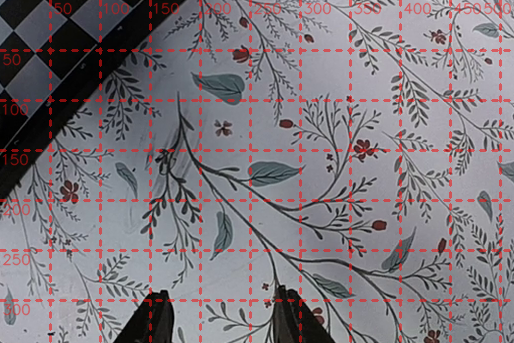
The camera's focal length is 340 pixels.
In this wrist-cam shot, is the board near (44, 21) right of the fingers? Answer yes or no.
no

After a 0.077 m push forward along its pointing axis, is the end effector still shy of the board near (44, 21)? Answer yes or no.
yes

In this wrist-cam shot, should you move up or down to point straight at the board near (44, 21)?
up

